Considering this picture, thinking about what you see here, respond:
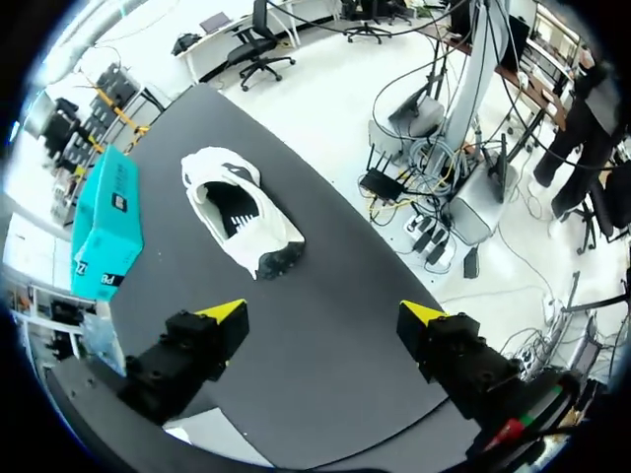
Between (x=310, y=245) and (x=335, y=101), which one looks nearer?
(x=310, y=245)

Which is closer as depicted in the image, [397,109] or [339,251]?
[339,251]

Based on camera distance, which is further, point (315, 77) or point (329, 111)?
point (315, 77)

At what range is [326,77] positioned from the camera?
1.588 metres

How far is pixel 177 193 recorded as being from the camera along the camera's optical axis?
389 mm

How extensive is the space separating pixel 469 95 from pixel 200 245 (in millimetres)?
850

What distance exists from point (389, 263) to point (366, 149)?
98.6cm

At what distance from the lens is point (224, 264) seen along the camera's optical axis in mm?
312

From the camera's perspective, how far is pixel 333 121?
1.377 meters

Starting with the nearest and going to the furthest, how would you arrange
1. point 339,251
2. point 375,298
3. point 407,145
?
point 375,298 → point 339,251 → point 407,145

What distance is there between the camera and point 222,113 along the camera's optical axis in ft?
1.494

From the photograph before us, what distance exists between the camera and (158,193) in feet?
1.347

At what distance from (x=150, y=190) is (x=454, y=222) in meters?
1.157

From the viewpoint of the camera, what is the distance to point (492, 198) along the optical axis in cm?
66.1

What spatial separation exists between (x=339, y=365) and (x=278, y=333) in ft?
0.314

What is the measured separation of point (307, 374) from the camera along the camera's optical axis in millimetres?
238

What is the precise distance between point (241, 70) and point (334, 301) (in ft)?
10.144

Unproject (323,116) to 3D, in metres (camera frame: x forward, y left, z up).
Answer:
(1.409, -0.027, 0.874)

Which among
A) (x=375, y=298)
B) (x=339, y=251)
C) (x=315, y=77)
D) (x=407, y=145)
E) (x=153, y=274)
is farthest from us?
(x=315, y=77)

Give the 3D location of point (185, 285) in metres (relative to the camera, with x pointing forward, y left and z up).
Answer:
(0.314, 0.246, -0.098)

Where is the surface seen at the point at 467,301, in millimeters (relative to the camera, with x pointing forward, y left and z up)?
(844, -772, -363)

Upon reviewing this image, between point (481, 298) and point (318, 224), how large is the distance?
1.082m

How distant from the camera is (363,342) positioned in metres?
0.241
